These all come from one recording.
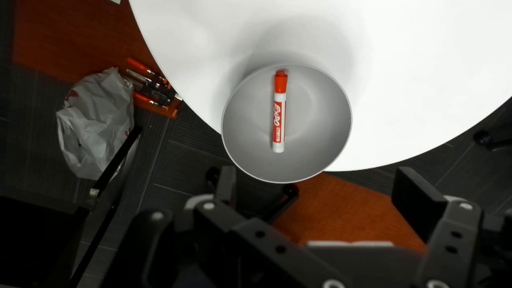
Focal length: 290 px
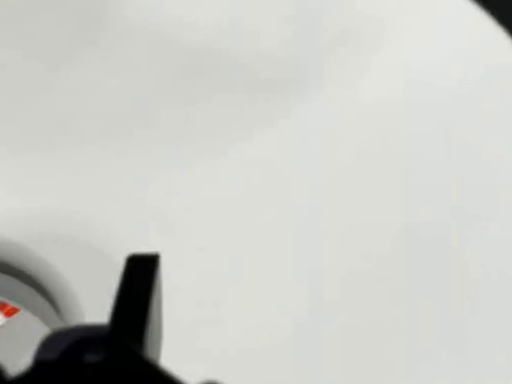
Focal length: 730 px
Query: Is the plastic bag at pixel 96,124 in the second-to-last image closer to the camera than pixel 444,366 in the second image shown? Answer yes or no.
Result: no
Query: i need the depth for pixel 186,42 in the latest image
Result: 54.0 cm
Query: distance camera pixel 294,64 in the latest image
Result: 56.0 cm
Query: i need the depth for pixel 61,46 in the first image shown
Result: 104.3 cm
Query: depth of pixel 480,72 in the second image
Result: 58.0 cm
